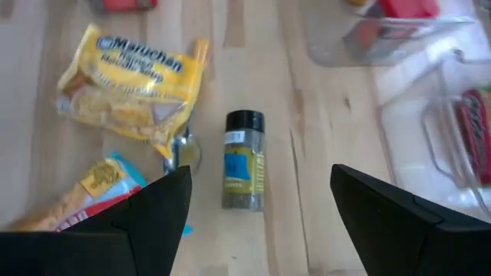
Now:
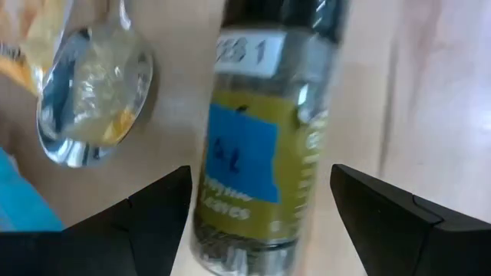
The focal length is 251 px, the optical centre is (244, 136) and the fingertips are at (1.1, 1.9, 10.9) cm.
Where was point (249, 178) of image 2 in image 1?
[240, 173]
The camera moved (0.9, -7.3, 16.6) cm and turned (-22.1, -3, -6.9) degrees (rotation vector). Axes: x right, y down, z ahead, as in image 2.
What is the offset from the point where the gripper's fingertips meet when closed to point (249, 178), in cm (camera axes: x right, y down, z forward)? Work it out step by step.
Same point in image 1: (240, 173)
Lens distortion: small
With the camera's turn undone = (240, 173) rotated by (22.1, 3, 6.9) degrees = (255, 75)
Parallax in y = 75 - 178 = -103 px
Pixels from centre = 75 - 136 = -61 px
Depth = (focal length * move down - pixels from centre * move ahead) / parallax = (251 * (-7.3) - (-61) * 16.6) / (-103) = (-1832.3 - (-1012.6)) / (-103) = -819.7 / (-103) = 8.0 cm
Right of the camera = (x - centre x) * depth / focal length = (249 - 244) * 8.0 / 251 = 0.2 cm
Down from the camera = (y - centre y) * depth / focal length = (178 - 136) * 8.0 / 251 = 1.3 cm
From the fingertips = (right, down, depth) - fingertips = (0.2, 1.3, 8.0) - (1.1, 1.9, 10.9) = (-0.9, -0.6, -2.9) cm
Between the fingers? maybe
